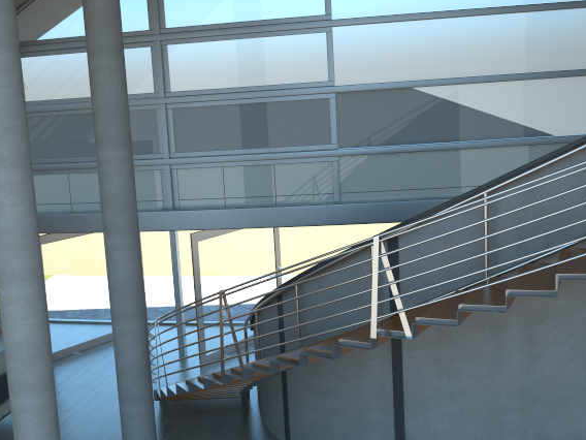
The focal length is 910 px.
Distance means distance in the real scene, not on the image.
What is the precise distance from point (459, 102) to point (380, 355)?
207 inches

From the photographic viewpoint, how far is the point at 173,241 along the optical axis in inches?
532

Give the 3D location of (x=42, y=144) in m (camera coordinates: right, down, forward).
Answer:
(-3.83, -1.16, 13.81)

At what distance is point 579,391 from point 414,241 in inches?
73.9

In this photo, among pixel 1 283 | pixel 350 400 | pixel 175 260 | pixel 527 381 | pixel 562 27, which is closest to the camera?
pixel 1 283

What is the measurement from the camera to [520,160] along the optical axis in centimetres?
1295

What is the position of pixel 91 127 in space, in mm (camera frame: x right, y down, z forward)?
(-3019, -1383, 13569)

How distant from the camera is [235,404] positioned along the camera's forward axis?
11.6 metres

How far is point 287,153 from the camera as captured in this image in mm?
13060

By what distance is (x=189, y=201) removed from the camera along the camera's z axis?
1343cm

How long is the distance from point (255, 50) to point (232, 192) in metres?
2.05

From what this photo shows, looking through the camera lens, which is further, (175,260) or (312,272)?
(175,260)

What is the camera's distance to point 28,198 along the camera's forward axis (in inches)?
282

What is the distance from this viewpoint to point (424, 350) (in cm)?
839

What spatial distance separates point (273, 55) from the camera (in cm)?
1293

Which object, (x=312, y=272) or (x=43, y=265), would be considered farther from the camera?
(x=43, y=265)

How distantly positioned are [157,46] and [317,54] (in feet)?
7.54

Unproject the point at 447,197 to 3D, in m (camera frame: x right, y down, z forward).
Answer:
(2.12, -0.30, 12.84)

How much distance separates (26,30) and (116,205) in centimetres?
543

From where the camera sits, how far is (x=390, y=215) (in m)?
12.8

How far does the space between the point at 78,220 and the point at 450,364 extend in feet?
23.3

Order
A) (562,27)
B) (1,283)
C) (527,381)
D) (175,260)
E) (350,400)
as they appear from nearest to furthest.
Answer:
(1,283) < (527,381) < (350,400) < (562,27) < (175,260)

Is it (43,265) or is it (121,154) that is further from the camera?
(43,265)
